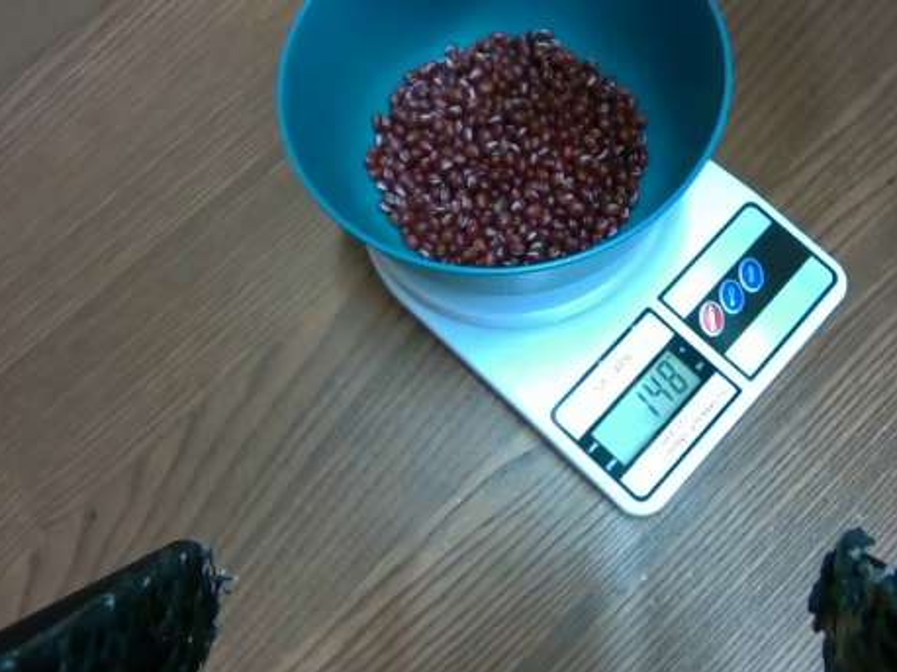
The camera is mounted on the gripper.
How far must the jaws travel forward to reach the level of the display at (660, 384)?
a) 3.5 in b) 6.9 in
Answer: b
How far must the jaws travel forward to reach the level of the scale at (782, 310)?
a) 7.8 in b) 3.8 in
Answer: a
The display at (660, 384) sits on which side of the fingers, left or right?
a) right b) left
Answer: a
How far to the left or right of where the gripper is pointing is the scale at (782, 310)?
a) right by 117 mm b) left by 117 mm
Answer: a
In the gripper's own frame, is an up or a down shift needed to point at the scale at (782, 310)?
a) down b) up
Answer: a
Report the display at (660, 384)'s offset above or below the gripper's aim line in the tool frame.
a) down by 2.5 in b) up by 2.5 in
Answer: a
